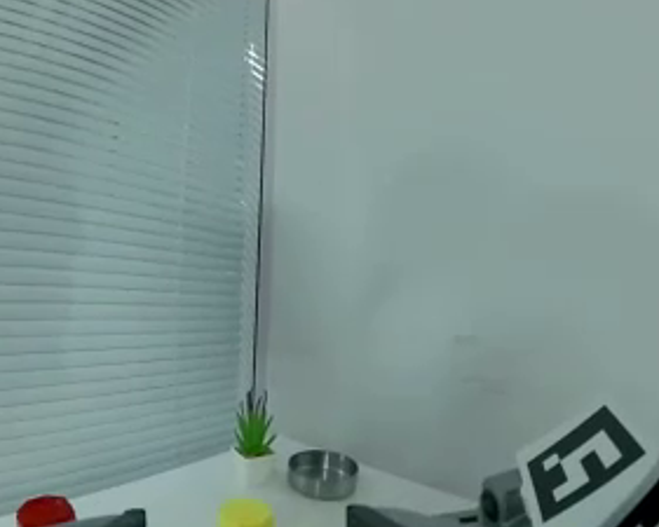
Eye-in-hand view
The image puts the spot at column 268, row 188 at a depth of 73.9 centimetres.
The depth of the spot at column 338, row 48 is 70.3 centimetres.
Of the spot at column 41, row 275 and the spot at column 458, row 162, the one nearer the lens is the spot at column 41, row 275.
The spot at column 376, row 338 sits 59.6 centimetres from the camera.
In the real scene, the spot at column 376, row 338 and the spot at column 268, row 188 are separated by 37.7 centimetres, point to point.
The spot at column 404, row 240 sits 60.0 centimetres from the camera.
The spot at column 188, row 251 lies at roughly 58.1 centimetres from the camera.
